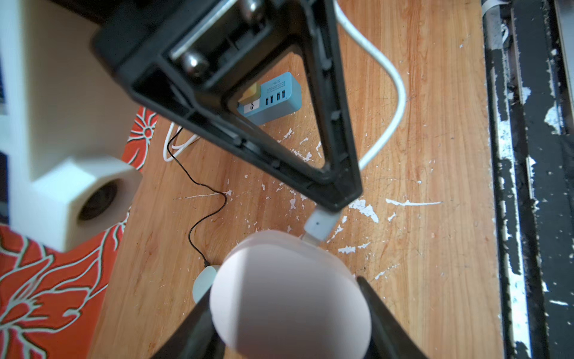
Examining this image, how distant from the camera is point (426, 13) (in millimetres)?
254

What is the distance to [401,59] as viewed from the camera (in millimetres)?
256

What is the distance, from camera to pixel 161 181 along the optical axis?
1.607 feet

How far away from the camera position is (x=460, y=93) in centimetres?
21.4

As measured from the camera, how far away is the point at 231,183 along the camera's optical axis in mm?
361

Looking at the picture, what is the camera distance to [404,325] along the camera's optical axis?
0.191 metres

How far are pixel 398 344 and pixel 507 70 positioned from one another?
27.2cm

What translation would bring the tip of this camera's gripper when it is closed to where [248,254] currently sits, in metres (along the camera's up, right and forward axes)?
(0.024, -0.015, -0.025)

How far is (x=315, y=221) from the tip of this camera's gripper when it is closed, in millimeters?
33

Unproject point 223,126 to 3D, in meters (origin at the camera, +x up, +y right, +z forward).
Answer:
(0.015, -0.023, 0.070)

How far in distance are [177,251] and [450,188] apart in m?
0.444

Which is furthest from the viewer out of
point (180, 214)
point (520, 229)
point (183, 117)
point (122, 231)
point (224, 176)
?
point (122, 231)

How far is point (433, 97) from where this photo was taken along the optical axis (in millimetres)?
227

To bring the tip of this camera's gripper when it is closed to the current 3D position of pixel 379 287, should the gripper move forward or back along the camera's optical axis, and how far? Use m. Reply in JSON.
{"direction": "forward", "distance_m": 0.113}

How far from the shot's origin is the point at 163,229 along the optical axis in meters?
0.437

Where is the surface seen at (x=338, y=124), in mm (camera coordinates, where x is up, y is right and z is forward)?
(17, 17, 73)

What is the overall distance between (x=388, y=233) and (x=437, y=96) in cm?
15.3

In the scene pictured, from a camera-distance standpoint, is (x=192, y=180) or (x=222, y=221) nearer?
(x=222, y=221)

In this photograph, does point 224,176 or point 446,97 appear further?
point 224,176

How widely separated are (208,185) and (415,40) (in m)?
0.390

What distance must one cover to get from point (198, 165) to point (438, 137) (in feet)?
1.345

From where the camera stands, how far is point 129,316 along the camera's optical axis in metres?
0.422

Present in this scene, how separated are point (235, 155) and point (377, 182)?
20.1 cm

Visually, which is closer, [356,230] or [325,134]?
[325,134]

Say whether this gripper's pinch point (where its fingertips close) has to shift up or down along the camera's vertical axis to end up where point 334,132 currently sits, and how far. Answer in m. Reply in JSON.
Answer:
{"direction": "up", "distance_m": 0.065}

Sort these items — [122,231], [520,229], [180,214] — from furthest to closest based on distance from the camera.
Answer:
[122,231]
[180,214]
[520,229]

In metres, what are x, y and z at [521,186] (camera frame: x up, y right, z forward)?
(-0.010, 0.201, 0.175)
